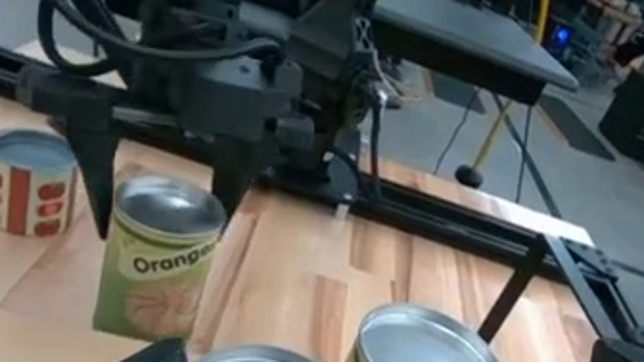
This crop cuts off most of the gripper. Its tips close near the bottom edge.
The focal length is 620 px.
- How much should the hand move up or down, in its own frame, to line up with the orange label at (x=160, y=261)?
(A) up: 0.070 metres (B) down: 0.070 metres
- (B)
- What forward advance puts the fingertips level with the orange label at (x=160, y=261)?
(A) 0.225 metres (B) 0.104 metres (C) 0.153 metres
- (A)
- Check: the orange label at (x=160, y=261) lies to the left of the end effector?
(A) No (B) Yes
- (B)
